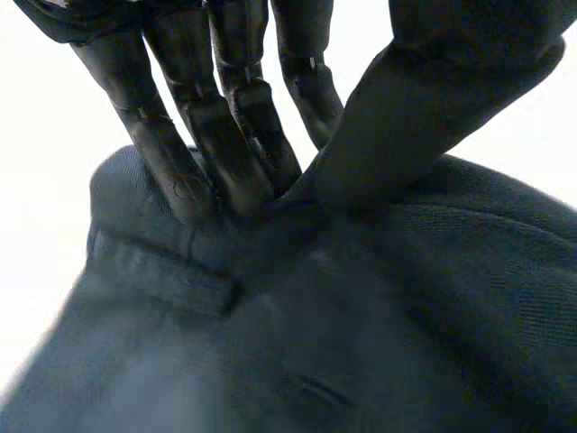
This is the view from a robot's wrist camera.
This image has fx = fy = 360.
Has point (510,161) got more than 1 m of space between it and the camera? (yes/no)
no
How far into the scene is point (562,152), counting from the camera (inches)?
approx. 31.3 in
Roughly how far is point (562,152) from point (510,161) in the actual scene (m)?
approx. 0.130 m
